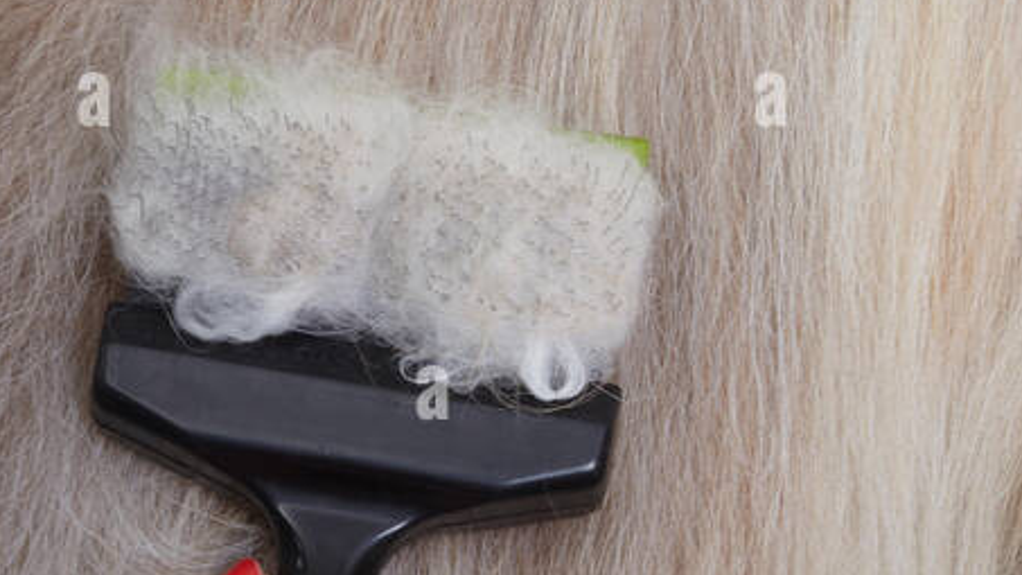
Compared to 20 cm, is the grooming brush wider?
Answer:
no
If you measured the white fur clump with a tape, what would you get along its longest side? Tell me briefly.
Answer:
Estimated 10.1 cm.
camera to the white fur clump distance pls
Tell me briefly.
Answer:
72.1 cm or so.
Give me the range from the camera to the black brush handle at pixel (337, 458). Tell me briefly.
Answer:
71.6 cm or so.
